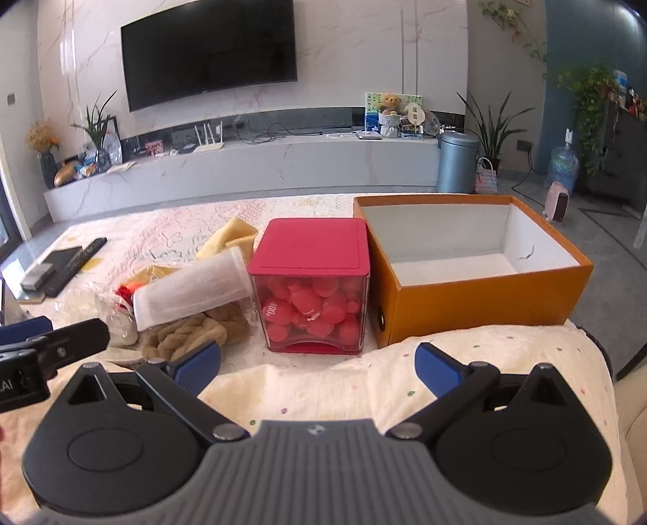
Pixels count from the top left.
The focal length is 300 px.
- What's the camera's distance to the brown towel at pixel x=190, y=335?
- 0.296m.
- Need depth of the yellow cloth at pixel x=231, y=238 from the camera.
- 0.356m.
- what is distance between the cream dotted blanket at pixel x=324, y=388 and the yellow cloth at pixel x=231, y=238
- 0.220m.
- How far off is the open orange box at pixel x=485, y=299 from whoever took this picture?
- 0.271m.
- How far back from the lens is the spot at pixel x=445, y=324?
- 0.284m.
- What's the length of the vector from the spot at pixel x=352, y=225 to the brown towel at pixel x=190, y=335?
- 0.217m.
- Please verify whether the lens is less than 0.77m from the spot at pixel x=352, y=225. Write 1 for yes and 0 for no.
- 1
